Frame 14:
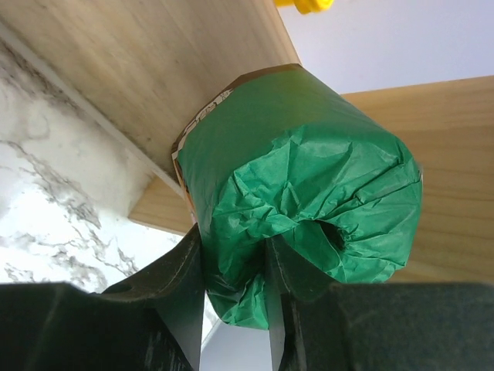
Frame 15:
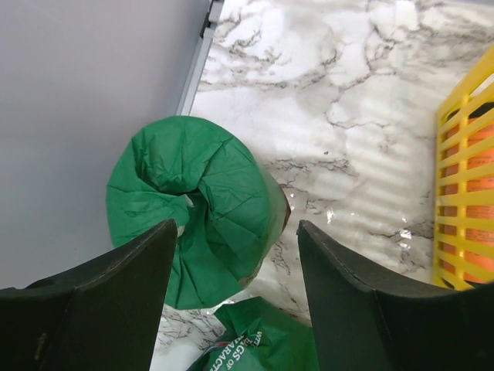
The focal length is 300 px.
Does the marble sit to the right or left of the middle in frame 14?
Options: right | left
left
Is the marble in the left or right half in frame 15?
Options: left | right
right
